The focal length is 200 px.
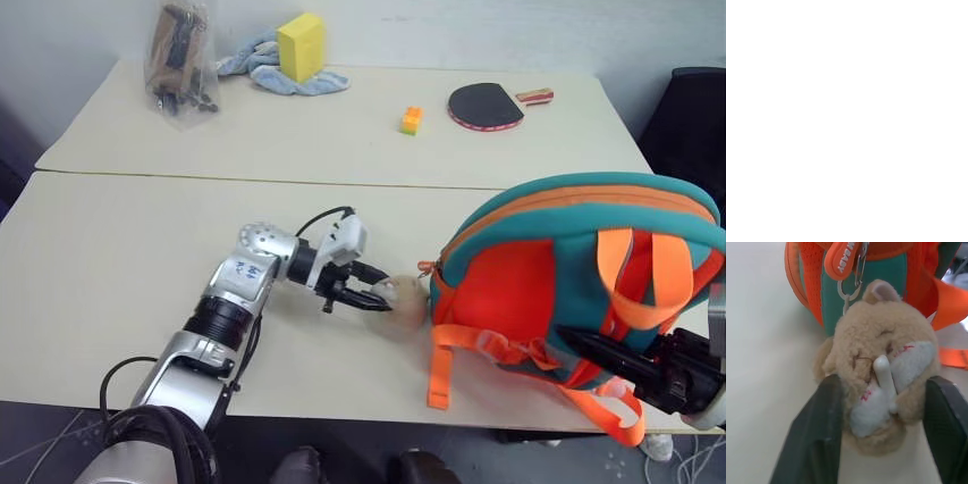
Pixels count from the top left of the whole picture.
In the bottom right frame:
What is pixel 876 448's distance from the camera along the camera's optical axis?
86mm

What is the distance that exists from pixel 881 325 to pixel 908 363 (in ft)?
0.073

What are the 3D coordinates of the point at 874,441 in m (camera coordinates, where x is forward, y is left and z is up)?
(0.086, -0.012, -0.034)

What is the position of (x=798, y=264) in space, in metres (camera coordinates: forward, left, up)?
(0.156, 0.038, 0.077)

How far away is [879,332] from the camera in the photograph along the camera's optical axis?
3.65 inches

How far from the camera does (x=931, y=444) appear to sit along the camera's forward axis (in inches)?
3.10

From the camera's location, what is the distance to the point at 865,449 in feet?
0.285

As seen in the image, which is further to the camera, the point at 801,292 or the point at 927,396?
the point at 801,292

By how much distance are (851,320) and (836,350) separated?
1.7cm

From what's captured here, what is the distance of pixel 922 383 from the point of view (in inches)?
3.45

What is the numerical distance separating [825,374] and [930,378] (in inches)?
2.02

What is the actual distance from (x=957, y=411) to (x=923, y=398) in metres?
0.023

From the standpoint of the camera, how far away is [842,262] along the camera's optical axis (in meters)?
0.096

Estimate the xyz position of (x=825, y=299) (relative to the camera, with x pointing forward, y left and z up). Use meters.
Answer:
(0.138, 0.015, 0.044)

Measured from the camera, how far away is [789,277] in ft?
0.555

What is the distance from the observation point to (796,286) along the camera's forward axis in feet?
0.552

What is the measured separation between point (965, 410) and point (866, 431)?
4.2cm

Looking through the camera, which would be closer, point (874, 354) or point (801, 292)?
point (874, 354)

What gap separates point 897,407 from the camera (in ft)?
0.290

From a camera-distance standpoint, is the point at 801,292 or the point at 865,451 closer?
the point at 865,451

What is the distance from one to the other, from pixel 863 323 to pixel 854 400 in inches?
1.43
